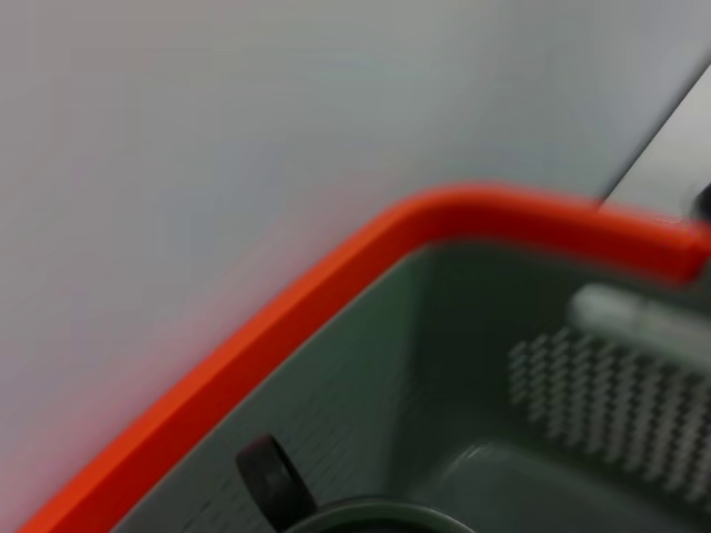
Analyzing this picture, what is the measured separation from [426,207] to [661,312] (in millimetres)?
104

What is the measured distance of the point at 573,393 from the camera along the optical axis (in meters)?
0.34

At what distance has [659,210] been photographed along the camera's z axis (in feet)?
1.65

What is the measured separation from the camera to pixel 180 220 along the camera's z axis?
21.1cm

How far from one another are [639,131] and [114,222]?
458 mm

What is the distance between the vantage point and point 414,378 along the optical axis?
0.34 metres

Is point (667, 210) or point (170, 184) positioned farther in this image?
point (667, 210)

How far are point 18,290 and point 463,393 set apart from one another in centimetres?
24.5

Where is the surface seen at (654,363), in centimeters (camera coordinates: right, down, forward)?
(13.4, 4.1, 29.9)

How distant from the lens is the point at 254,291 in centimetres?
24.8

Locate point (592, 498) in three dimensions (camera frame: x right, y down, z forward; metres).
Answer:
(0.129, 0.121, 0.362)

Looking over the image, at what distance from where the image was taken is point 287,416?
27.0 cm

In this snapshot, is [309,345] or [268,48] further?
[309,345]

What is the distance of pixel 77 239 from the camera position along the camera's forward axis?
7.32 inches

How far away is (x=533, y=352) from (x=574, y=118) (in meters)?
0.17

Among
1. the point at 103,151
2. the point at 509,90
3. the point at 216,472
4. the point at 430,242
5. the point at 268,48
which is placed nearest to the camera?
the point at 103,151

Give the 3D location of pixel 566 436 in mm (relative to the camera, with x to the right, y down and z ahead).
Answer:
(117, 90, 368)

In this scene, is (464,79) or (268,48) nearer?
(268,48)

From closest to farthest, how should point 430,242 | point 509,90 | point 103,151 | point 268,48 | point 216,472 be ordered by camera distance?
point 103,151
point 268,48
point 216,472
point 430,242
point 509,90

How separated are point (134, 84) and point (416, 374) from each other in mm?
205

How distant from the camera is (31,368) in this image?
7.49 inches

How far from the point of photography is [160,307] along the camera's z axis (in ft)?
0.71

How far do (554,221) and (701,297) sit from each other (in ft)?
0.20
